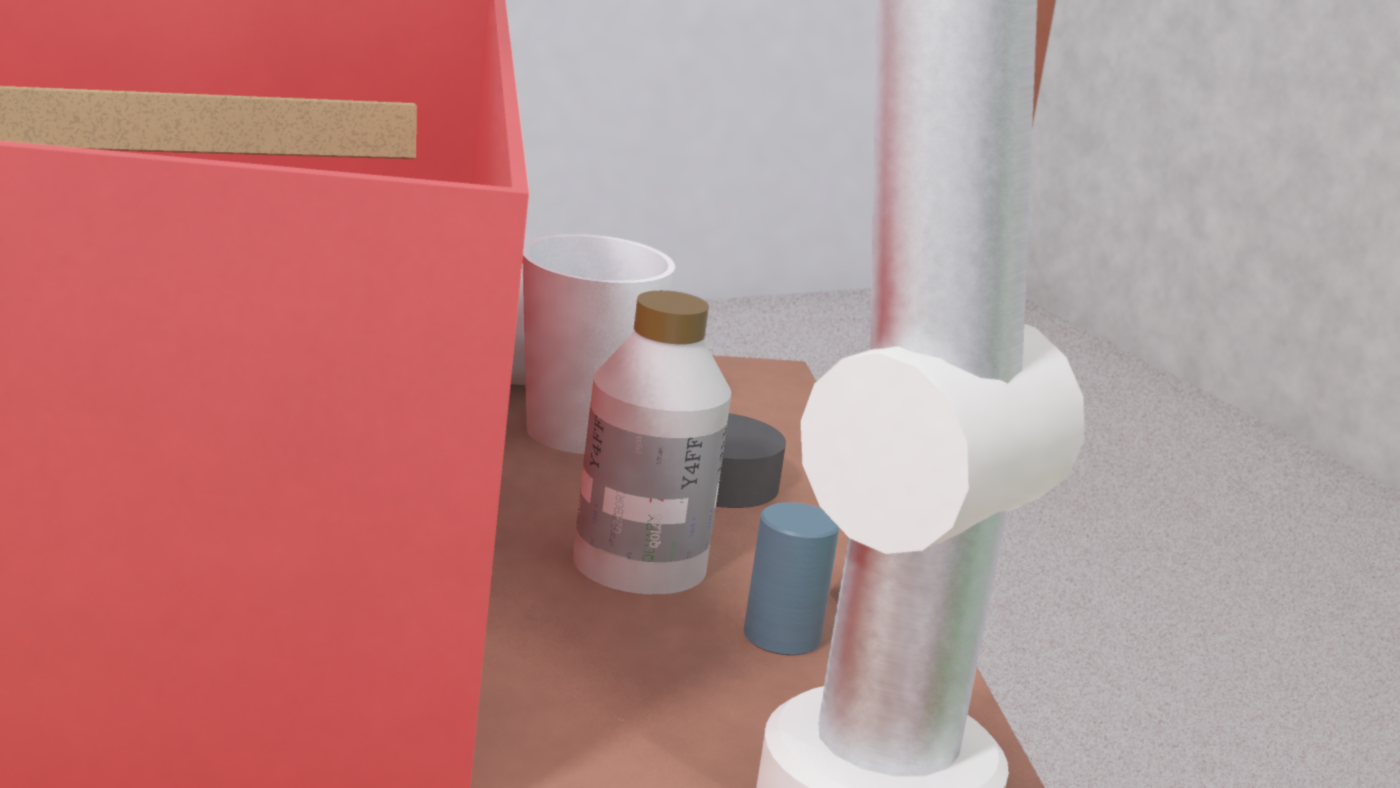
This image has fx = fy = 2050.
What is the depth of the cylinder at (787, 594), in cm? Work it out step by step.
Real size: about 6.1 cm
Edge pixels: (779, 653), (802, 503)
Size in pixels = sqrt((802 - 779)^2 + (653 - 503)^2) = 152 px
Depth = focal length * real size / size in pixels = 2050 * 6.1 / 152 = 82.3 cm
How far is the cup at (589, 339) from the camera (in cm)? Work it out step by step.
Real size: about 11.0 cm
Edge pixels: (577, 452), (601, 236)
Size in pixels = sqrt((601 - 577)^2 + (452 - 236)^2) = 217 px
Depth = focal length * real size / size in pixels = 2050 * 11.0 / 217 = 103.9 cm
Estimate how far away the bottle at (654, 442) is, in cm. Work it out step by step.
Real size: about 12.7 cm
Edge pixels: (637, 592), (673, 291)
Size in pixels = sqrt((673 - 637)^2 + (592 - 291)^2) = 303 px
Depth = focal length * real size / size in pixels = 2050 * 12.7 / 303 = 85.9 cm
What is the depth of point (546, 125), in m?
3.64
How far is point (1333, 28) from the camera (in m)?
3.50
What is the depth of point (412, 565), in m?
0.65
